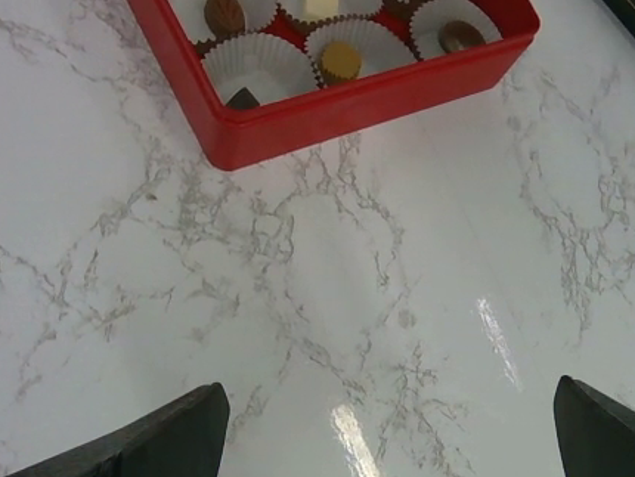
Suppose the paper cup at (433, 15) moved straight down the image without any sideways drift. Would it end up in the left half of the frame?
No
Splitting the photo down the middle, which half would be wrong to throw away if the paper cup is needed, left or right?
Right
